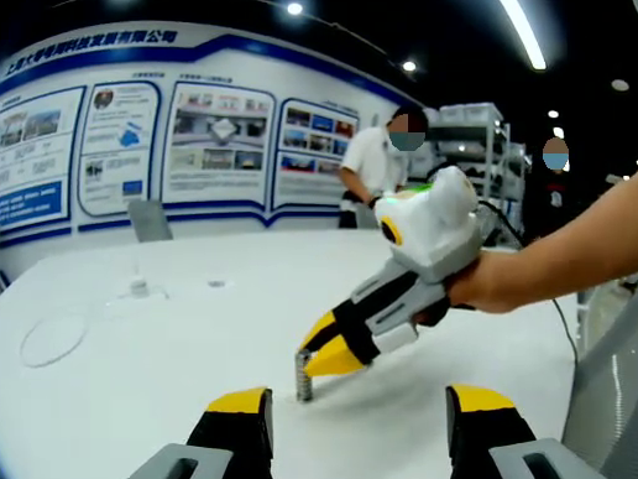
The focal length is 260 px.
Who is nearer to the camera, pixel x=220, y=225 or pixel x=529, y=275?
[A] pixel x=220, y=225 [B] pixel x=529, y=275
B

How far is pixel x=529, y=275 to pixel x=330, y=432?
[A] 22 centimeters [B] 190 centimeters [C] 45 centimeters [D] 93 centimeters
A

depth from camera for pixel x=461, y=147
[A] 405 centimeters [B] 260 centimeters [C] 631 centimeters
B

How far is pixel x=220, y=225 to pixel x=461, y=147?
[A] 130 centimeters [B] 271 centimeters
B

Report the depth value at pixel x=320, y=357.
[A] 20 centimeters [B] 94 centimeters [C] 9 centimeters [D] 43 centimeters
A

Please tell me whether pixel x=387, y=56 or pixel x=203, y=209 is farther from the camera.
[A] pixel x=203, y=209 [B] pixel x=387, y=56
B

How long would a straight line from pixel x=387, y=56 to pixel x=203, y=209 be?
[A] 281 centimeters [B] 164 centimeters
A

